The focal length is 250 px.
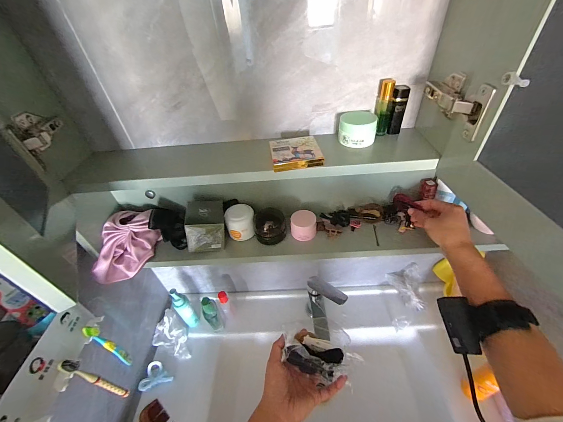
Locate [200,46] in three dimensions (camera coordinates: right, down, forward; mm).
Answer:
(-116, -236, 359)

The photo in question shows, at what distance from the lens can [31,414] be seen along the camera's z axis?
1.032 feet

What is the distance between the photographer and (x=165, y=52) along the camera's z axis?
0.36m

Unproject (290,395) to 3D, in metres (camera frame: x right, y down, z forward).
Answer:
(0.014, 0.270, 0.364)

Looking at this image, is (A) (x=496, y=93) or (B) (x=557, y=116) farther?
(B) (x=557, y=116)

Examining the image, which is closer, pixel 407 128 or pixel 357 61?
pixel 357 61

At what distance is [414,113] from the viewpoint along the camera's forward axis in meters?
0.42

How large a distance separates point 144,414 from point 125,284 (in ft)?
0.98

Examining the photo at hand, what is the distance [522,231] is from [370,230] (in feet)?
0.85

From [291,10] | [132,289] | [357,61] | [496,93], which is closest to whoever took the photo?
[496,93]

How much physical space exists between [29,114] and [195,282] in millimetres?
536

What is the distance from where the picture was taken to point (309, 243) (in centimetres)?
51.4

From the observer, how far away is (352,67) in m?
0.37

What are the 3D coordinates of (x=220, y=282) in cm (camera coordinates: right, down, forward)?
(-18.7, 22.1, 76.2)

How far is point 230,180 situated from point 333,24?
0.854 feet

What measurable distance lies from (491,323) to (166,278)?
29.19 inches

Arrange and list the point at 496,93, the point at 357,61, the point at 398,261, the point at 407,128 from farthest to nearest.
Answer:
1. the point at 398,261
2. the point at 407,128
3. the point at 357,61
4. the point at 496,93

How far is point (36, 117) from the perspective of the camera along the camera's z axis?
36.7cm

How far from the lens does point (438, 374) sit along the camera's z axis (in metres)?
0.60

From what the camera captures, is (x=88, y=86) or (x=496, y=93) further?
(x=88, y=86)

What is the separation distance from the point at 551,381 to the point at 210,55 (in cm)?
56.7

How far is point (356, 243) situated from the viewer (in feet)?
1.64

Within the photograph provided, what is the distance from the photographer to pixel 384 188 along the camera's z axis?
50.4 centimetres
